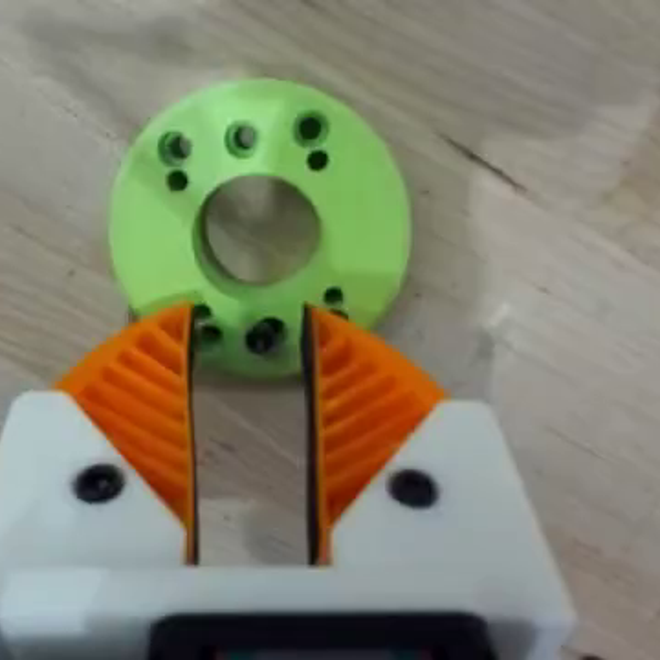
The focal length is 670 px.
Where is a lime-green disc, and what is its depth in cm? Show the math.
Location: (252, 127)
Endpoints: (130, 305), (385, 145)
Size in pixels = √((385 - 130)² + (305 - 145)²) = 301 px
Physical size ≈ 9.0 cm
Distance = focal length · physical size / size in pixels = 670 · 9.0 / 301 = 20.0 cm
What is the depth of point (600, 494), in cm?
23.4
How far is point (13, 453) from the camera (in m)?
0.15
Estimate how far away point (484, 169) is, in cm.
21.1
